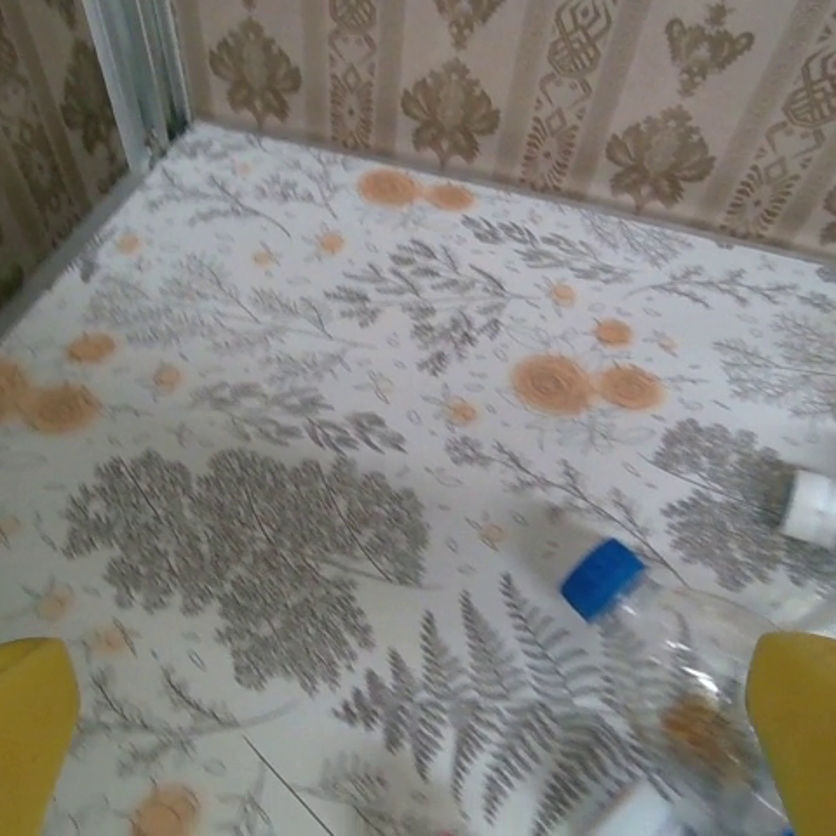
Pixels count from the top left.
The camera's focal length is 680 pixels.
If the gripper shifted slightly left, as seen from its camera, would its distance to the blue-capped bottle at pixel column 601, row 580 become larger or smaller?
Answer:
Larger
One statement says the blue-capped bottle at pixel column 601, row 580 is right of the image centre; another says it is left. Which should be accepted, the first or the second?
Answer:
The first
